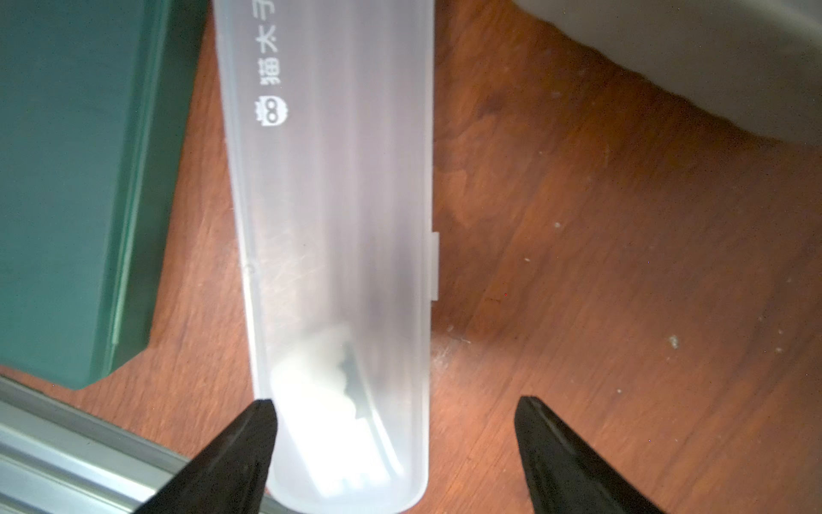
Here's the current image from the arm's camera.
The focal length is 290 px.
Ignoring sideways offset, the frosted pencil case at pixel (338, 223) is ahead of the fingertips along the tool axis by 2.0 inches.
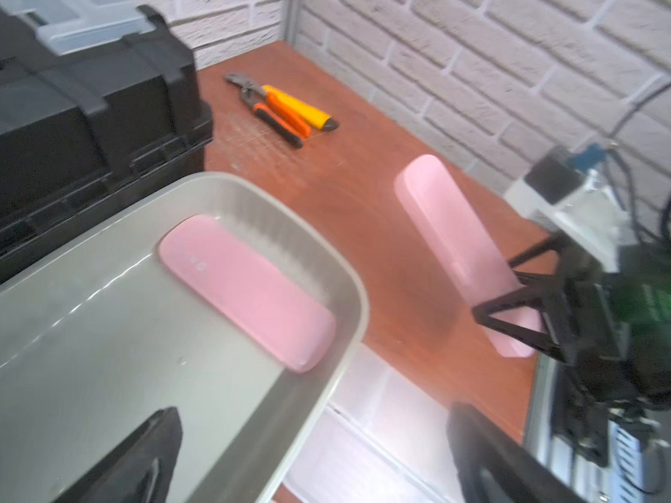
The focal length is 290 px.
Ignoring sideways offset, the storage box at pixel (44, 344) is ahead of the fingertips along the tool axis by 5.4 inches.
